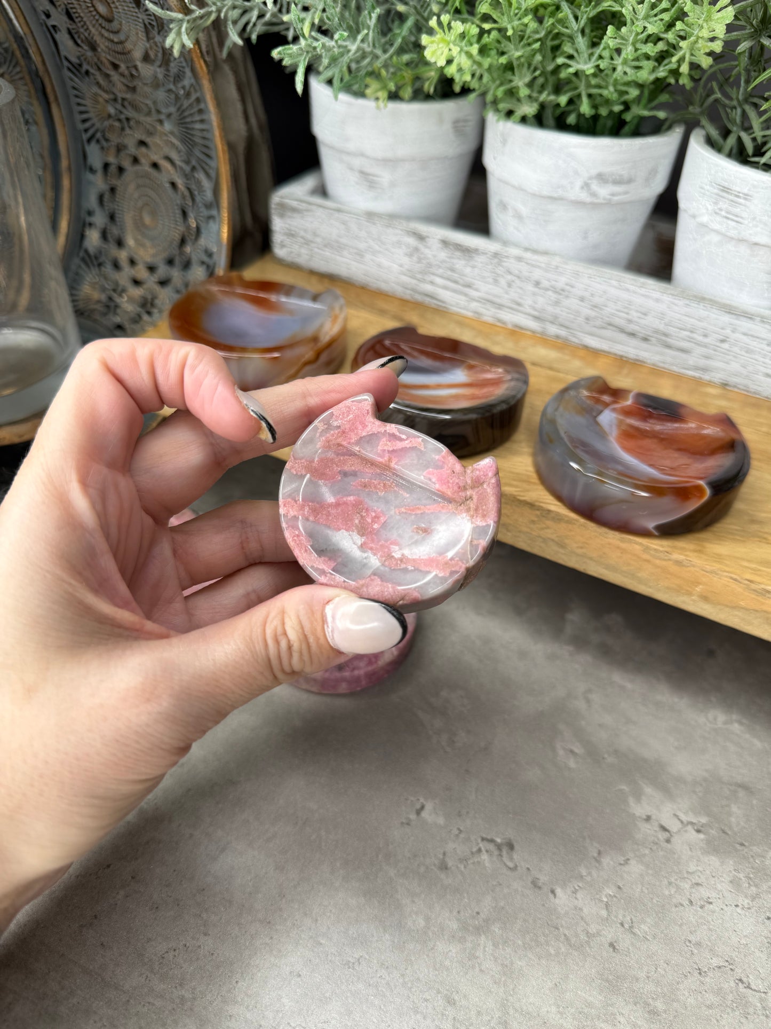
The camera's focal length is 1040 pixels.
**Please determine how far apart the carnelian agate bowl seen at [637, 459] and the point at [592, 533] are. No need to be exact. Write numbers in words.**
three centimetres

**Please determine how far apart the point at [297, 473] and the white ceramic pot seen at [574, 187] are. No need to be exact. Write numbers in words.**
eighteen centimetres

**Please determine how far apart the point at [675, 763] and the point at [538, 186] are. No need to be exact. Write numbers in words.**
twenty-five centimetres

